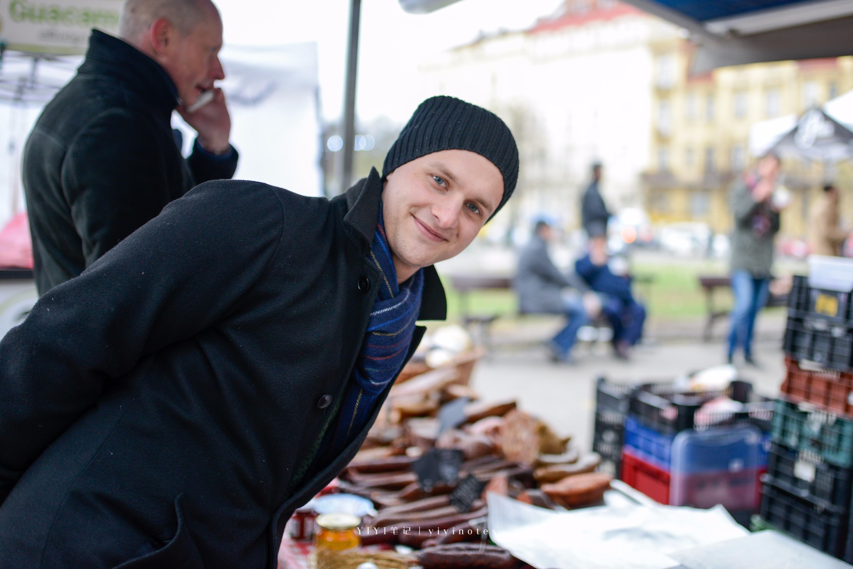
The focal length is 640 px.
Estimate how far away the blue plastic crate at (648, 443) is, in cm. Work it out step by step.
Opposite edges: (623, 431), (670, 453)
Physical span ≈ 25.9 cm
Span in pixels = √((670 - 623)² + (453 - 431)²) = 52 px
Depth = focal length × physical span / span in pixels = 640 × 25.9 / 52 = 318.8 cm
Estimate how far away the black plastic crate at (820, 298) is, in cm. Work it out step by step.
Opposite edges: (789, 295), (852, 305)
Physical span ≈ 28.6 cm
Span in pixels = √((852 - 789)² + (305 - 295)²) = 64 px
Depth = focal length × physical span / span in pixels = 640 × 28.6 / 64 = 286.0 cm
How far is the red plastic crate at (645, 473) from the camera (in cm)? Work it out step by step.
Opposite edges: (624, 448), (668, 504)
Physical span ≈ 35.3 cm
Span in pixels = √((668 - 624)² + (504 - 448)²) = 71 px
Depth = focal length × physical span / span in pixels = 640 × 35.3 / 71 = 318.2 cm
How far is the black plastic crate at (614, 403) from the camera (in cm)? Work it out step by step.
Opposite edges: (610, 380), (610, 424)
Physical span ≈ 23.8 cm
Span in pixels = 424 - 380 = 44 px
Depth = focal length × physical span / span in pixels = 640 × 23.8 / 44 = 346.2 cm
